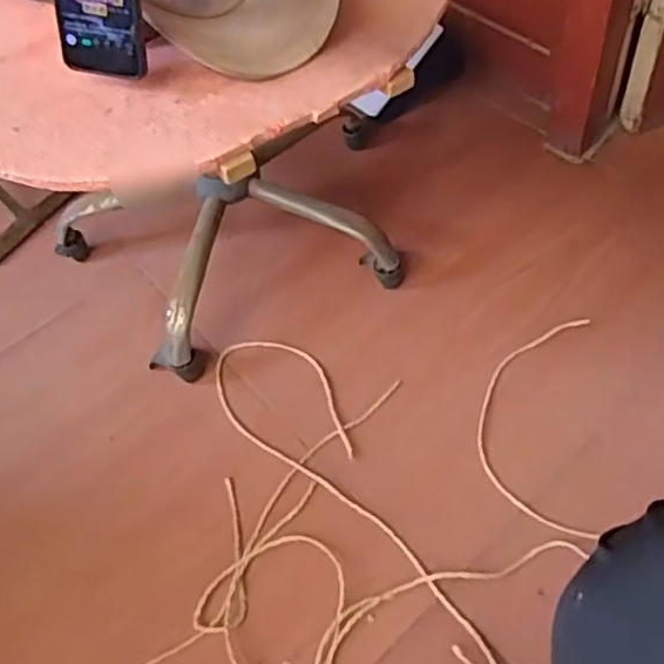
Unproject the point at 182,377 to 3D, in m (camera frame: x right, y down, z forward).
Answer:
(-0.182, 0.053, 0.894)

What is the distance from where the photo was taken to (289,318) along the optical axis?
36.83 inches

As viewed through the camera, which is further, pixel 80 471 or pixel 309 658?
pixel 80 471

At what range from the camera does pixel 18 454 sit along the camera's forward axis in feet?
2.799

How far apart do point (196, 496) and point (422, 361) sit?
0.302 m

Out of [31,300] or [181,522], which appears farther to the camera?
[31,300]

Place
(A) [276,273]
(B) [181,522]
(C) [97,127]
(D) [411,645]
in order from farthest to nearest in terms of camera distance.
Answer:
(A) [276,273]
(B) [181,522]
(D) [411,645]
(C) [97,127]

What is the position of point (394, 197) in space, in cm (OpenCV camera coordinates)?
(9.0, -19.3, 101.9)

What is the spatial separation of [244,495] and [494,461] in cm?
27.6

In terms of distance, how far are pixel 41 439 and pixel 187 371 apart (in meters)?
0.182

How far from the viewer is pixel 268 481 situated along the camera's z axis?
0.822 m

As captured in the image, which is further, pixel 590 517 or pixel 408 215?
pixel 408 215

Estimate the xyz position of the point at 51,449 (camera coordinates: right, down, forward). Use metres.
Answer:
(-0.325, 0.134, 0.860)

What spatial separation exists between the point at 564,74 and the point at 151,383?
2.285 ft

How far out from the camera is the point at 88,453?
86.0 centimetres

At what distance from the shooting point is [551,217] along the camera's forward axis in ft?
3.213

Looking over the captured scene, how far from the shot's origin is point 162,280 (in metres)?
0.982

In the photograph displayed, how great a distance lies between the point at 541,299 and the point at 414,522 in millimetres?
318

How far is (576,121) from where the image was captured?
0.997 meters

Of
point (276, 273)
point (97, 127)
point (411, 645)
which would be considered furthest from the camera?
point (276, 273)

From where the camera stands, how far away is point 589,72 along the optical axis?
36.24 inches

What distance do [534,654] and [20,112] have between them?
0.671 meters

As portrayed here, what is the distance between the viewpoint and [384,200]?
101.3cm
